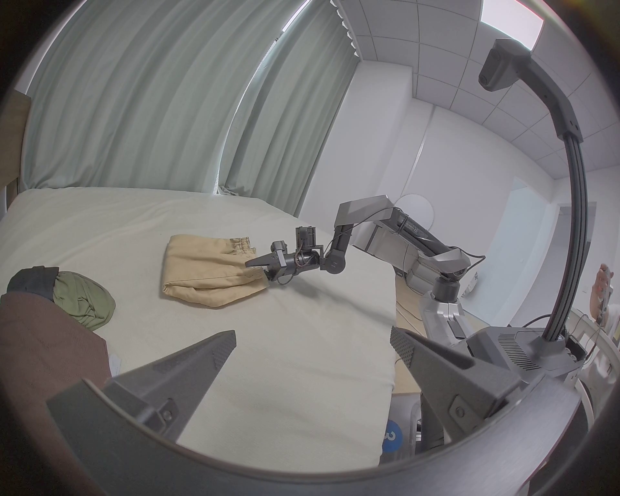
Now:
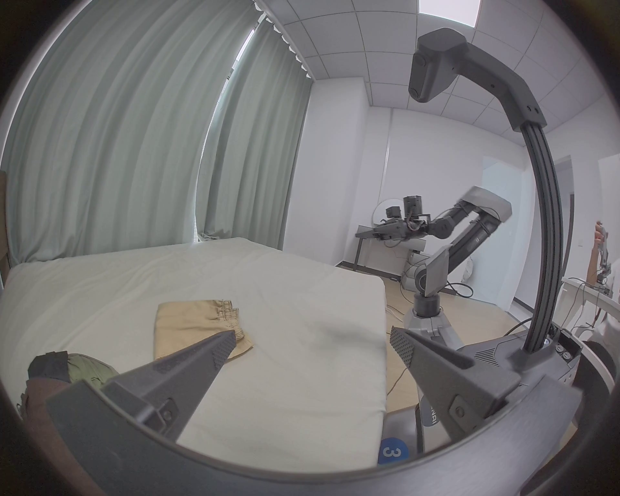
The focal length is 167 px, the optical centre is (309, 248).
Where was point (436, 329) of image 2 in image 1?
[452, 316]
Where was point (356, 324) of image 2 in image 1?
[369, 297]
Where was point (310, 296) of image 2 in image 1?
hidden
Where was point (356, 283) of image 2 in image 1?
[369, 263]
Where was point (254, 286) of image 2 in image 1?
[271, 241]
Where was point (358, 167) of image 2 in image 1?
[388, 155]
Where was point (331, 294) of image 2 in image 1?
[346, 266]
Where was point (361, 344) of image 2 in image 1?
[373, 316]
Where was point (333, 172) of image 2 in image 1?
[363, 154]
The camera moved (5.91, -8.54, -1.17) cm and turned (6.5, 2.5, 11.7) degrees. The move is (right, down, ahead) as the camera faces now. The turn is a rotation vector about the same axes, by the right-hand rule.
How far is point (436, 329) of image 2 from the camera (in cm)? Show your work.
In image 1: (452, 316)
Lens distortion: too large to triangulate
Estimated depth ≈ 37.9 cm
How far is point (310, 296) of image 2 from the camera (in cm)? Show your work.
In image 1: hidden, so can't triangulate
Estimated depth ≈ 74.4 cm
